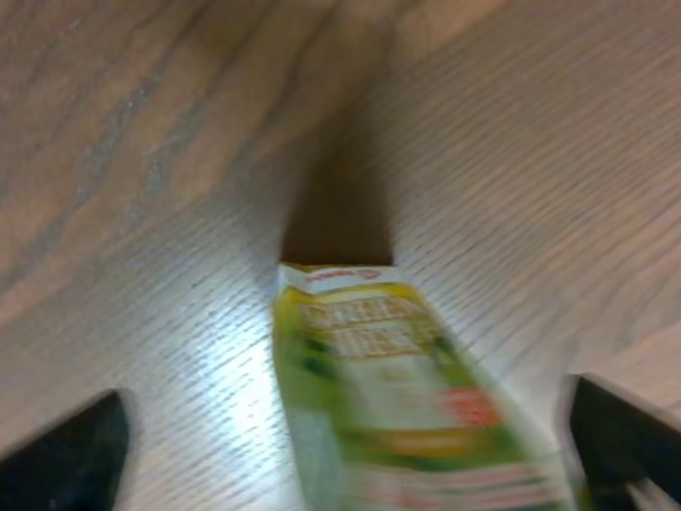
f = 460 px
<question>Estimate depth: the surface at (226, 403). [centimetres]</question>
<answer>22.5 cm</answer>
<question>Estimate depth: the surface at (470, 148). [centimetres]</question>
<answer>19.5 cm</answer>
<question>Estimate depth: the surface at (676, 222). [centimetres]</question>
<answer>21.5 cm</answer>
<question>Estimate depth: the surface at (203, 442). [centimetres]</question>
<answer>23.1 cm</answer>
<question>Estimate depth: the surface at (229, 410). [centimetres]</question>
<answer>22.6 cm</answer>
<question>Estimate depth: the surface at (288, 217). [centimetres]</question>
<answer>19.7 cm</answer>
